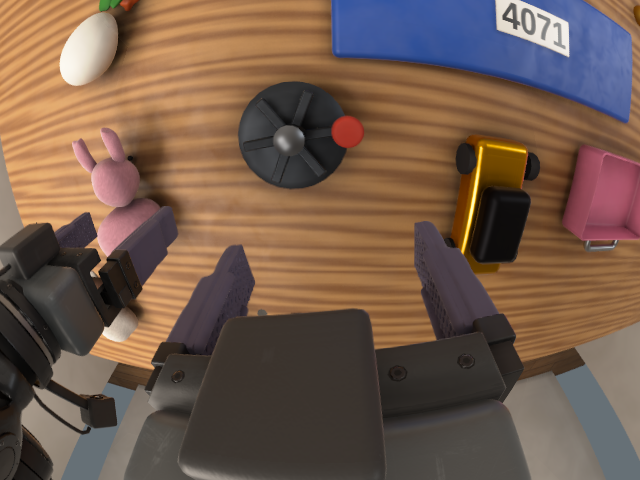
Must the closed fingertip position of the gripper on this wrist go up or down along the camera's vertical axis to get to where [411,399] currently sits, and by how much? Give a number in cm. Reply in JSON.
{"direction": "down", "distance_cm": 2.8}

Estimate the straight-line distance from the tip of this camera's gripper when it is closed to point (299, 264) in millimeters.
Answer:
215

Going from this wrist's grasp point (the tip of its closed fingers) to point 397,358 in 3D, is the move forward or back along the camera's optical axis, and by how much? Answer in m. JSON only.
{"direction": "back", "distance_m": 0.092}

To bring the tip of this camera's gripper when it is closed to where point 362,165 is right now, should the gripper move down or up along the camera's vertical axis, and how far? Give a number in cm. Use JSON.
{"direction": "up", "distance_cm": 9.1}

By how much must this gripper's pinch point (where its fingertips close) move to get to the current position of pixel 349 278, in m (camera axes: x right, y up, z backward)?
(0.034, -0.044, -0.221)

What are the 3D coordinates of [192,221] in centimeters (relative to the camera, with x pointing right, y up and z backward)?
(-16.4, 2.4, -34.1)

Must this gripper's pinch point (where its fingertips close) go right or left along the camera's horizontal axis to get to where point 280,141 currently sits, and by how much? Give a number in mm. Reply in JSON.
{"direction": "left", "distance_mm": 39}

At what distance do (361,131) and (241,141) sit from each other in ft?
0.391

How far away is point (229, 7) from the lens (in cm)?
22.0

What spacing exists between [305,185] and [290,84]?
0.338 feet

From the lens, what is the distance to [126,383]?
6.236 feet

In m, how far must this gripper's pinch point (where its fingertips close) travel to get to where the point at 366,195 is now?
0.183

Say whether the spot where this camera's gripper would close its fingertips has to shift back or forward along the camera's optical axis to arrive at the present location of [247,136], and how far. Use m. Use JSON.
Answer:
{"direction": "forward", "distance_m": 0.102}

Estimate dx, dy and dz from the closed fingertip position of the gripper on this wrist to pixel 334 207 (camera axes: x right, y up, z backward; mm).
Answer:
(12, 46, -173)

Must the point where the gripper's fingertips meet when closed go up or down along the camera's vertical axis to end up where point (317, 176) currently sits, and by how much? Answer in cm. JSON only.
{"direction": "up", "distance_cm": 7.0}

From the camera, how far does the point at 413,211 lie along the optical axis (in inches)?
13.06

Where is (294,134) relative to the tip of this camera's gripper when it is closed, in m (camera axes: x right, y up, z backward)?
(-0.027, 0.098, -0.073)

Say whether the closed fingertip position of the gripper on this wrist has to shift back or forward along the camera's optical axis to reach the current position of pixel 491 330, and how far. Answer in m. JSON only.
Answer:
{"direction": "back", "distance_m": 0.084}

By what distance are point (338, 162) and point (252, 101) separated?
0.343 ft

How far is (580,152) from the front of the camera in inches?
10.43
